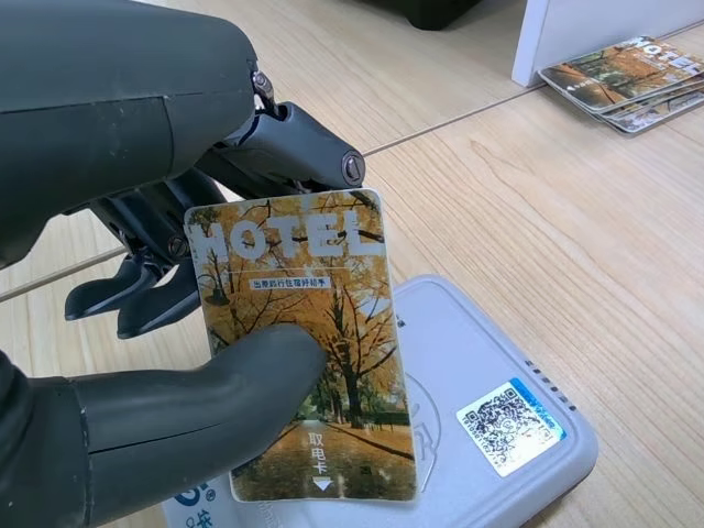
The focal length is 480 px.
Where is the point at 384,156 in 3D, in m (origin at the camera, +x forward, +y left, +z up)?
(0.279, -0.019, 0.063)

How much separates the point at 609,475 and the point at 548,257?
0.315ft

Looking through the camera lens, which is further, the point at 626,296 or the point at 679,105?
the point at 679,105

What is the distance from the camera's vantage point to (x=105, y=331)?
0.204 meters

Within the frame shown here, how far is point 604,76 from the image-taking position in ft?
0.991

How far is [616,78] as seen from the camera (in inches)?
11.83

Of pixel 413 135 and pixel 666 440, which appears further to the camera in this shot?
pixel 413 135

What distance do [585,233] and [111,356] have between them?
225 millimetres

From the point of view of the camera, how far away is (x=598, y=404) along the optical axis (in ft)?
0.587

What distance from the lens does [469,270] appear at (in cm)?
22.1

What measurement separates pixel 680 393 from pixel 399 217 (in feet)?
0.443

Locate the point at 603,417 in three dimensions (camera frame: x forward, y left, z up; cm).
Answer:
(17.6, -8.9, -5.5)

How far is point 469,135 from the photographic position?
28.9cm

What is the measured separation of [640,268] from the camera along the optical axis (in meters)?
0.220

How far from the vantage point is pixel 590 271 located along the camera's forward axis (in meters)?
0.220
